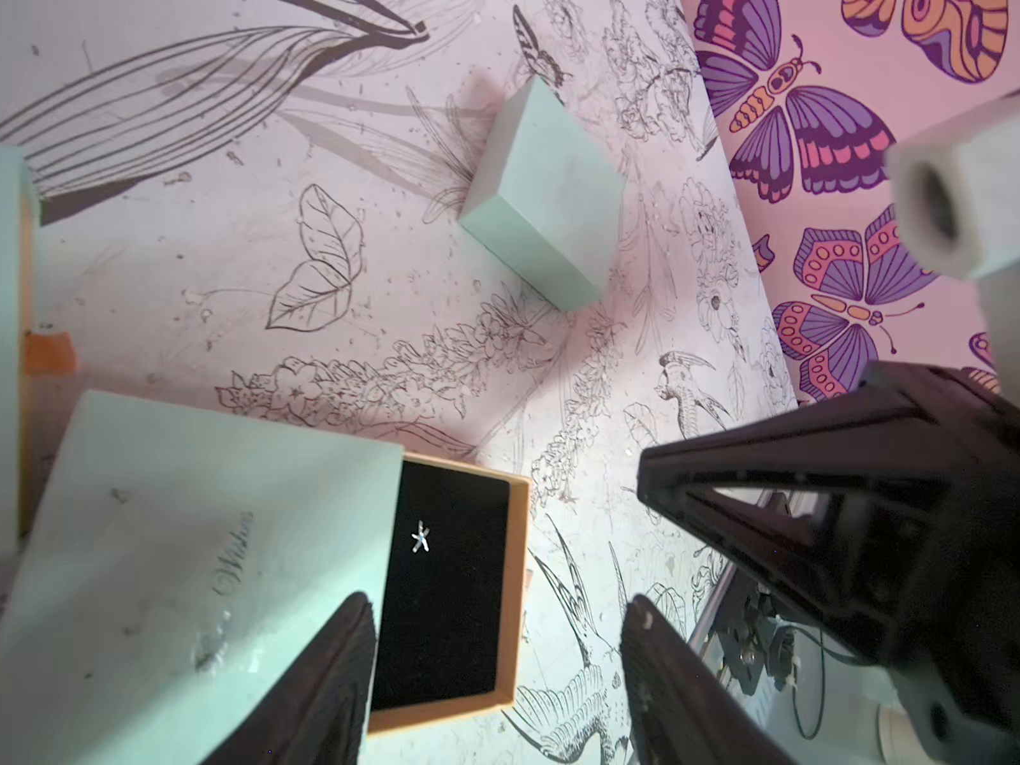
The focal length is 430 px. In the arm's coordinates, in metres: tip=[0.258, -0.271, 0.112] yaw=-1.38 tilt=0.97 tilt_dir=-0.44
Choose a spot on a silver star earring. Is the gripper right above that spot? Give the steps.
Silver star earring: pixel (418, 537)
Going straight down, the gripper lands at: (369, 577)
Offset right in the image ≈ 0.026 m
Offset up in the image ≈ 0.009 m
Image right, in the arm's axes = (cos(yaw), sin(yaw)) = (cos(-1.38), sin(-1.38)) = (0.190, -0.982)
Image up, in the arm's axes = (-sin(yaw), cos(yaw)) = (0.982, 0.190)
Move = offset right × image right + offset up × image up = 0.026 × (0.190, -0.982) + 0.009 × (0.982, 0.190) = (0.014, -0.024) m
Goal = tip + move = (0.258, -0.271) + (0.014, -0.024) = (0.272, -0.295) m
Distance to move = √(0.014² + (-0.024)²) = 0.028 m
Lined up (within 0.02 m)? 0.028 ≥ 0.02, so no
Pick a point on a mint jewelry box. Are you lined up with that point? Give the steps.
Mint jewelry box: pixel (176, 562)
Going straight down, the gripper lands at: (369, 577)
Offset right in the image ≈ -0.054 m
Offset up in the image ≈ 0.008 m
Image right, in the arm's axes = (cos(yaw), sin(yaw)) = (cos(-1.38), sin(-1.38)) = (0.190, -0.982)
Image up, in the arm's axes = (-sin(yaw), cos(yaw)) = (0.982, 0.190)
Move = offset right × image right + offset up × image up = -0.054 × (0.190, -0.982) + 0.008 × (0.982, 0.190) = (-0.002, 0.055) m
Goal = tip + move = (0.258, -0.271) + (-0.002, 0.055) = (0.256, -0.216) m
Distance to move = √((-0.002)² + 0.055²) = 0.055 m
Lined up (within 0.02 m)? 0.055 ≥ 0.02, so no
